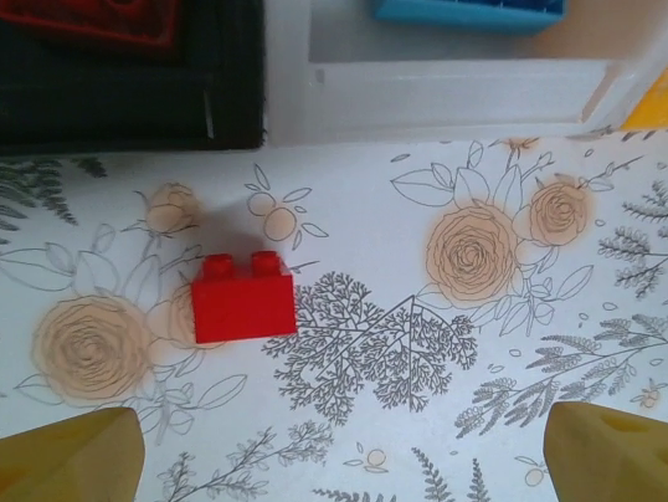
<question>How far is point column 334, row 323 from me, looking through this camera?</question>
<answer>18.8 centimetres</answer>
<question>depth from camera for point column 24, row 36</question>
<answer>15.5 centimetres</answer>
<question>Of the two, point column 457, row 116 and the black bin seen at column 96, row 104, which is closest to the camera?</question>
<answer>the black bin seen at column 96, row 104</answer>
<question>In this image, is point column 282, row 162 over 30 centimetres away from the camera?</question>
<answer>no</answer>
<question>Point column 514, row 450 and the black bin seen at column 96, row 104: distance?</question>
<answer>20.5 centimetres</answer>
